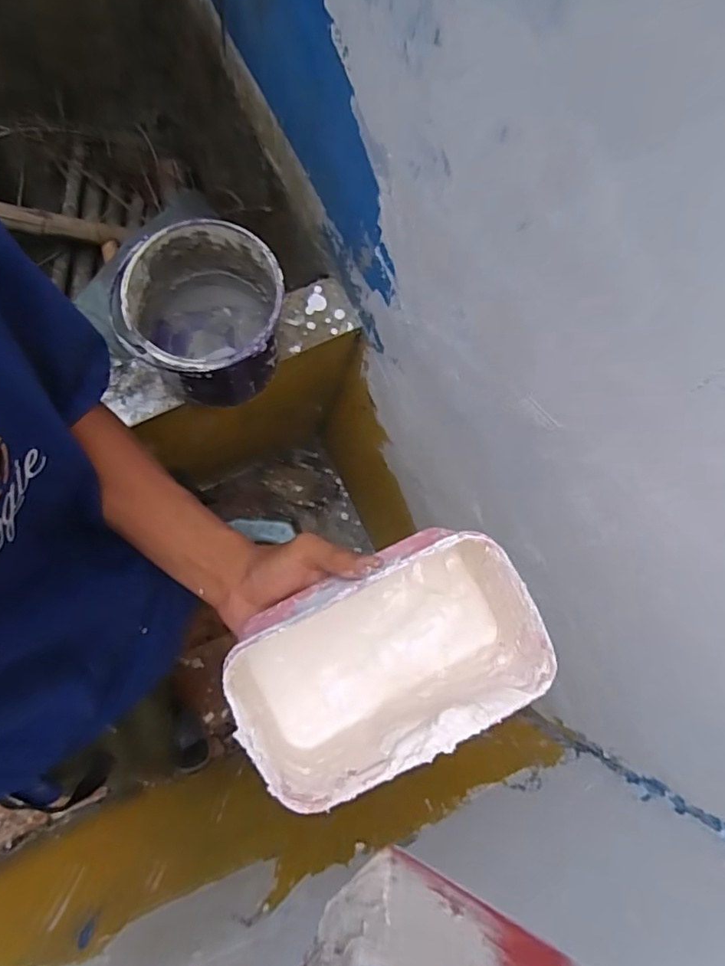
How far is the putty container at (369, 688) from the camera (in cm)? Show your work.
Edges: (239, 743), (530, 594)
Actual size ≈ 21.2 cm
Size in pixels = √((530 - 239)² + (743 - 594)²) = 327 px
Focal length ≈ 560 px
Distance = focal length · actual size / size in pixels = 560 · 21.2 / 327 = 36.3 cm
